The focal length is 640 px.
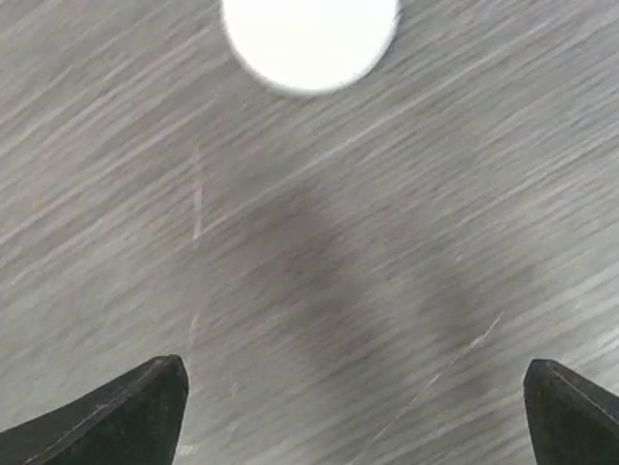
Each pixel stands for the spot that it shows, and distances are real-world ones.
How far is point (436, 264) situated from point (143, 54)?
0.111 meters

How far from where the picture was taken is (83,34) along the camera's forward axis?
0.697 feet

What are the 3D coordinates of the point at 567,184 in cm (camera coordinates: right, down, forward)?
(7.5, -1.4, 18.2)

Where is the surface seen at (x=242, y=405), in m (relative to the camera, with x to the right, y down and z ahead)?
(-0.021, 0.055, 0.199)

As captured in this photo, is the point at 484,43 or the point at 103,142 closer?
the point at 484,43

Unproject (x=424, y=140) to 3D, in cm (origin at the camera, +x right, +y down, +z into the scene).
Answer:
(3.4, -2.7, 19.1)

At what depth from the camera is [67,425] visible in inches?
4.07

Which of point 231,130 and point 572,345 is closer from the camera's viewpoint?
point 572,345

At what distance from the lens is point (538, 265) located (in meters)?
0.183

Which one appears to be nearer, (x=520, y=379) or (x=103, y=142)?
(x=520, y=379)

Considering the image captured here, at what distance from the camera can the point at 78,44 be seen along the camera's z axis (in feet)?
0.698

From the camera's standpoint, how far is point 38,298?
0.699ft

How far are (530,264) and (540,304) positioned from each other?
0.041 ft

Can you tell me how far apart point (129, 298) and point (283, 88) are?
0.082m

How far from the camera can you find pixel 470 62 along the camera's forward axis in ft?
0.620

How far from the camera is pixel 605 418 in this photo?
9.7cm

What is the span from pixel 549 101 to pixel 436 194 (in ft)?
0.138

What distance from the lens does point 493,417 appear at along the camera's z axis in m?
0.184

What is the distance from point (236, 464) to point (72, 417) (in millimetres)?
102

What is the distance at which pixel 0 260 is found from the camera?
216 mm

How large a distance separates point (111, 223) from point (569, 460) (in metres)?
0.154
